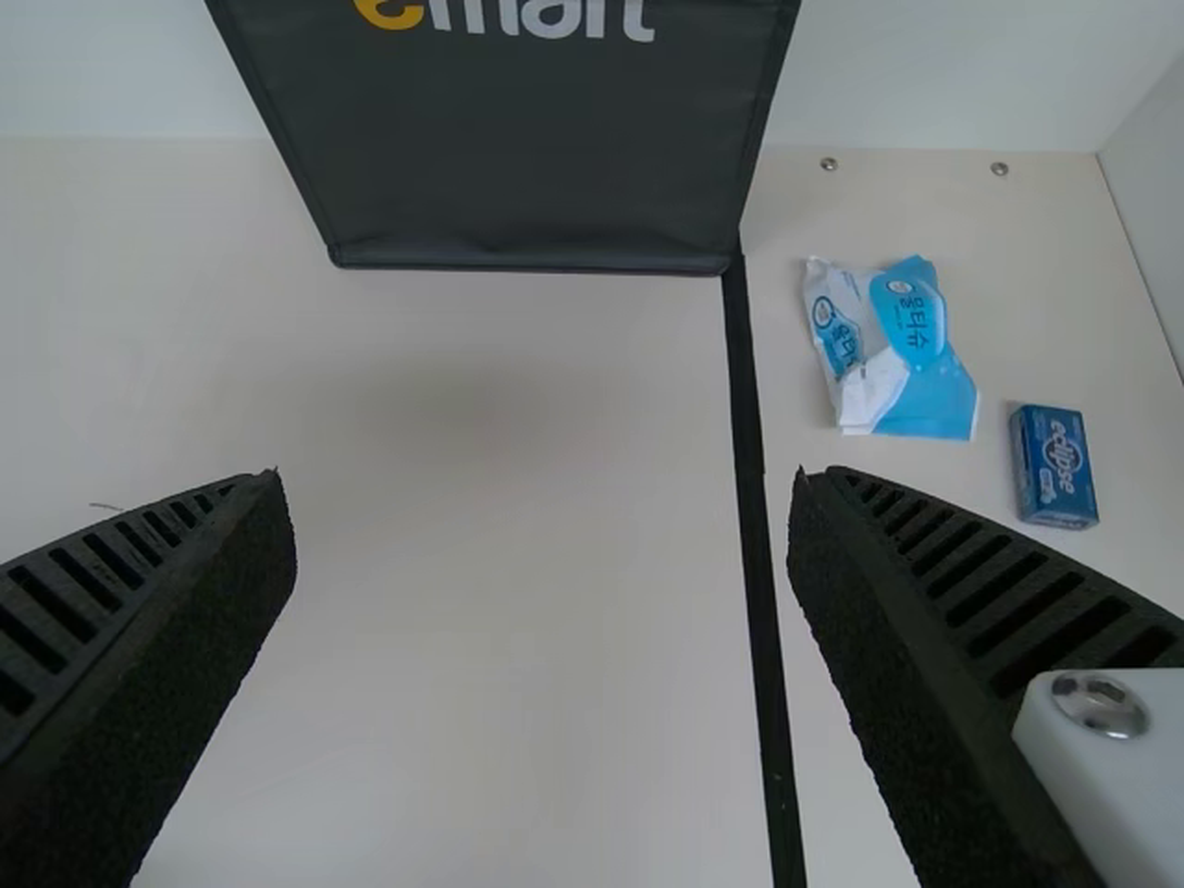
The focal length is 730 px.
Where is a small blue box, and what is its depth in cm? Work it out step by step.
Position in the image: (1055, 480)
Opposite edges: (1045, 407), (1060, 526)
Span in the image = √((1060 - 1045)² + (526 - 407)²) = 120 px
Actual span ≈ 8.0 cm
Distance = focal length × actual span / span in the image = 730 × 8.0 / 120 = 48.7 cm
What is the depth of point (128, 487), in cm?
45.7
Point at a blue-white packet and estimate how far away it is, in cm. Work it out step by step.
Position in the image: (898, 380)
Opposite edges: (823, 367), (946, 333)
Span in the image = √((946 - 823)² + (367 - 333)²) = 128 px
Actual span ≈ 7.9 cm
Distance = focal length × actual span / span in the image = 730 × 7.9 / 128 = 45.1 cm
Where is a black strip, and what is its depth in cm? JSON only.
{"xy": [787, 855], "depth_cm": 37.7}
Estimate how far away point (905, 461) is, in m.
0.476
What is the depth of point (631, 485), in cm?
46.4
